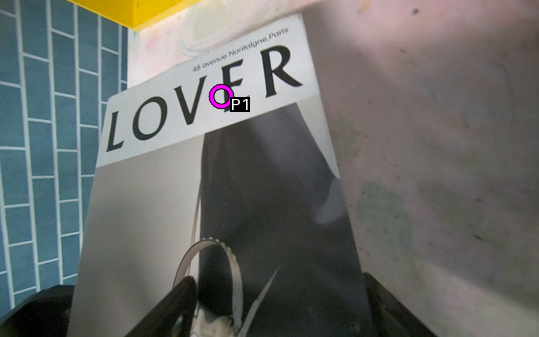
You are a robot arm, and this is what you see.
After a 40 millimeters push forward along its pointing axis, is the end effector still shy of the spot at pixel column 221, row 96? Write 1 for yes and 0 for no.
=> 1
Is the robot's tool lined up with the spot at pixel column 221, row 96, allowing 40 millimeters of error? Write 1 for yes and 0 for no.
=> 0
